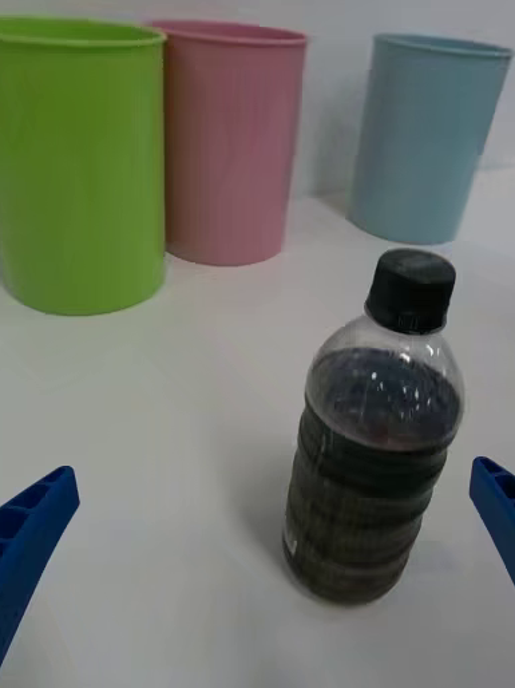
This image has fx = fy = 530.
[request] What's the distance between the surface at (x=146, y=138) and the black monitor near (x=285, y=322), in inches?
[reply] no black monitor in this image
[request] Locate a bottle and estimate the distance from the camera (inches).
[reply] (x=375, y=447), 8.1 in
[request] Distance of the surface at (x=62, y=458) from the lens, in inches?
[reply] 13.3
[request] How far would I have to move to get from the surface at (x=39, y=52) to the surface at (x=3, y=123) in a straight line, in inches?
[reply] 2.4
